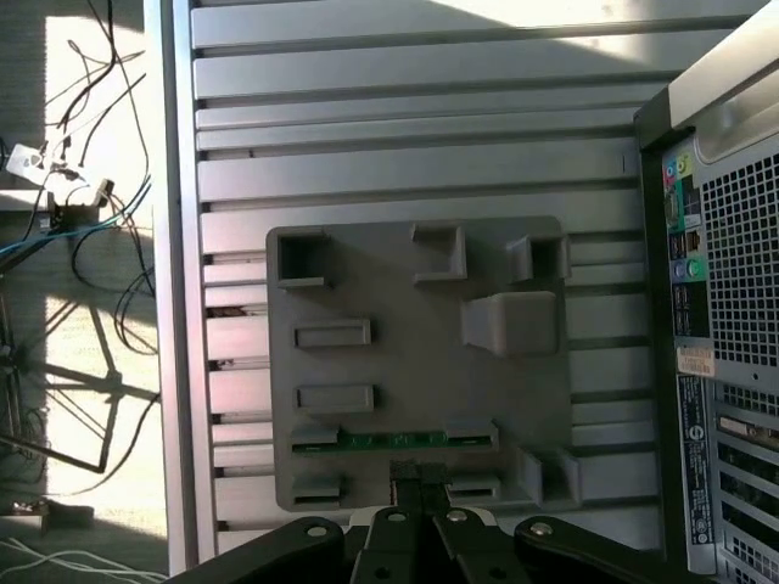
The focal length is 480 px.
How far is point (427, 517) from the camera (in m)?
0.126
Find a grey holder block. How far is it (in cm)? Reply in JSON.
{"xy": [506, 323], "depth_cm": 21.4}
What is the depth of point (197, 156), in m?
0.365
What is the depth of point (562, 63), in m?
0.363
